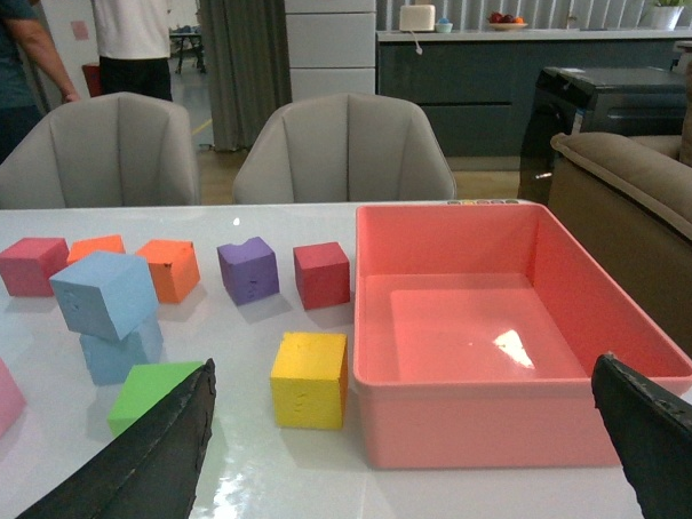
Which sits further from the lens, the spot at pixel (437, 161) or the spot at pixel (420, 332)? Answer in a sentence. That's the spot at pixel (437, 161).
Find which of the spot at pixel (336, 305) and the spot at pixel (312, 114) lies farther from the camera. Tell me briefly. The spot at pixel (312, 114), I'd say.
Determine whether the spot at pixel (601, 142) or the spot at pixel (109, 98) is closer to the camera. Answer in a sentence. Pretty sure it's the spot at pixel (109, 98).
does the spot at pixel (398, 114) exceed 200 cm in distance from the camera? No
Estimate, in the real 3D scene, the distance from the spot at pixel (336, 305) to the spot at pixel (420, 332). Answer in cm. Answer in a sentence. I'd say 11.4 cm.
